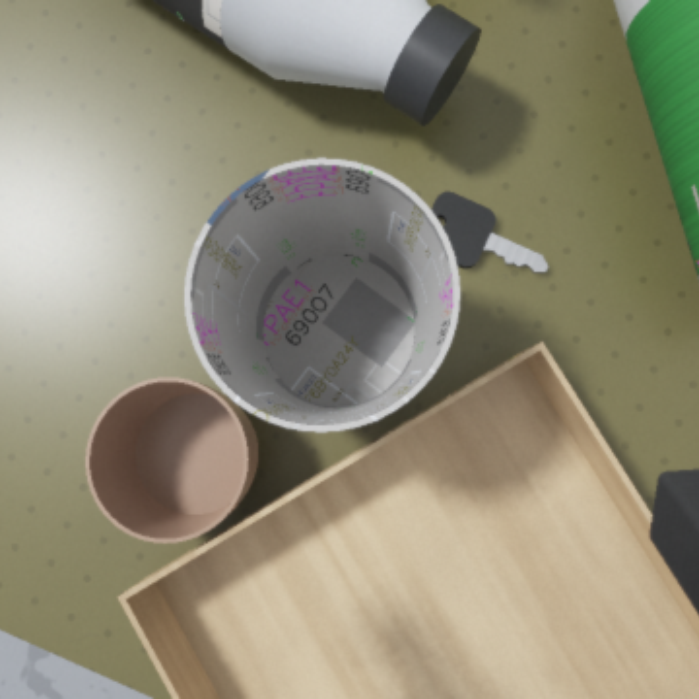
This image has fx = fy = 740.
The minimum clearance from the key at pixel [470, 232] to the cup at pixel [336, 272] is 13 mm.
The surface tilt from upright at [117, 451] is 5 degrees.
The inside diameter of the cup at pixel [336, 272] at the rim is 56 mm.
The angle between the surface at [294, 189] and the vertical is 4 degrees.
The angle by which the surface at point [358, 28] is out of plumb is 53 degrees.
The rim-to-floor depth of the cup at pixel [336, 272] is 68 mm.
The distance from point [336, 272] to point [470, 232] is 43 mm.
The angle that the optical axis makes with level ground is 84 degrees.
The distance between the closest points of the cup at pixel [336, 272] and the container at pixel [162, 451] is 10 mm.
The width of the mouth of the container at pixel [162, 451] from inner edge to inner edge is 42 mm.
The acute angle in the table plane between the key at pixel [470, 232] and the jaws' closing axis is 29 degrees.
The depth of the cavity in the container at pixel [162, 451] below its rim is 31 mm.
